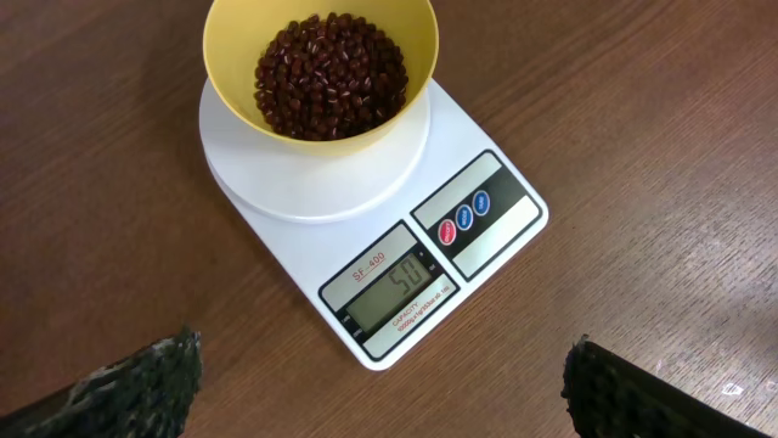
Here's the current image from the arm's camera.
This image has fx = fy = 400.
Determine whether the small round pale-yellow plastic bowl located at <229, 49> is within 300 mm of the end-effector fingertips. Write 1 for yes and 0 for no.
1
Hey, is the grey display located at <395, 282> within 300 mm of your fingertips right now? Write 1 for yes and 0 for no.
1
